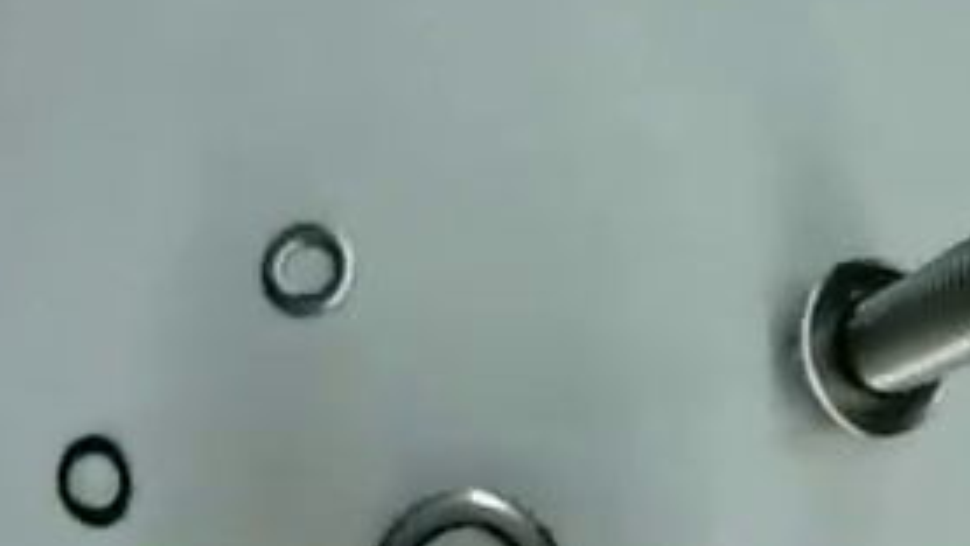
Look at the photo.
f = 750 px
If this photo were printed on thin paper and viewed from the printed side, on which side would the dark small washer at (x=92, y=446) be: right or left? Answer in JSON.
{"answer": "left"}

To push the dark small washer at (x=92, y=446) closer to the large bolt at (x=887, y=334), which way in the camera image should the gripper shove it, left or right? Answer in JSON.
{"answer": "right"}

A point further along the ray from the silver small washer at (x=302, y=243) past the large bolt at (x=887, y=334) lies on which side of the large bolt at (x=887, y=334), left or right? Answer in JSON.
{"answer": "right"}

